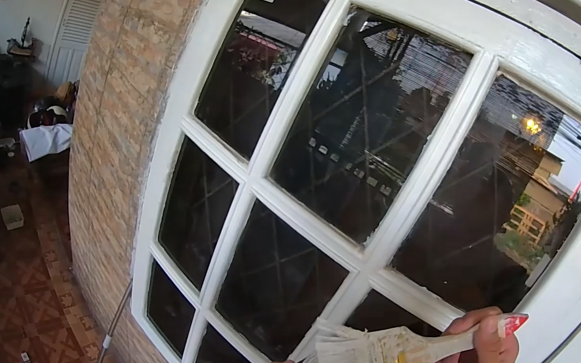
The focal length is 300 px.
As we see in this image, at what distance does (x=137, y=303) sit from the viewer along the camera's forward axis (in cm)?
88.4

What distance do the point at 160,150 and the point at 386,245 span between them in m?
0.574

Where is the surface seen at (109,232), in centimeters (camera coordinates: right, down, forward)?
(-69.9, 20.7, 98.6)

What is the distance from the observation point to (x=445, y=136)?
34.8 centimetres

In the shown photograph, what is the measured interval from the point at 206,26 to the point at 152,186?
0.426 metres

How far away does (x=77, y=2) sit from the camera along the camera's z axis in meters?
2.363

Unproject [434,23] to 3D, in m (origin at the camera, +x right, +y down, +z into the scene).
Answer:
(0.194, -0.219, 0.338)

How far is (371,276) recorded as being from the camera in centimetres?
42.0

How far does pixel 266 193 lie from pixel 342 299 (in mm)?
216

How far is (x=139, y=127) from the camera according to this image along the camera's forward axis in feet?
2.446

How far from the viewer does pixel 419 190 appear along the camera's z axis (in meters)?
0.375

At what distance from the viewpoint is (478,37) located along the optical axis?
0.309m

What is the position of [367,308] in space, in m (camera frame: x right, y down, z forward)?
(0.288, 0.513, 1.094)

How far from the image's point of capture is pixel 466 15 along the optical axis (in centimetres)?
31.3

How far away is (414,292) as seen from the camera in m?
0.390
